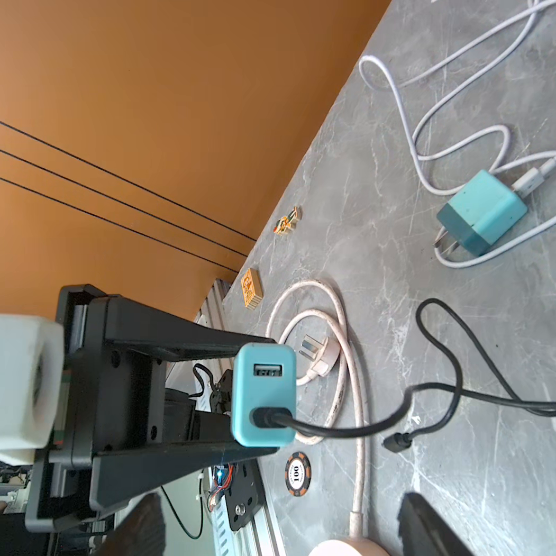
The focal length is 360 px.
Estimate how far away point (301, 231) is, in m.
0.492
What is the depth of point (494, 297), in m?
0.256
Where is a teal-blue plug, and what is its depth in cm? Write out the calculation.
Location: (484, 210)
Edge pixels: (459, 191), (503, 234)
Apparent size = sqrt((503 - 459)**2 + (234 - 191)**2) = 62 px
True size ~ 4.3 cm
Distance = focal length * true size / apparent size = 360 * 4.3 / 62 = 25.0 cm
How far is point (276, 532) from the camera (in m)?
0.379
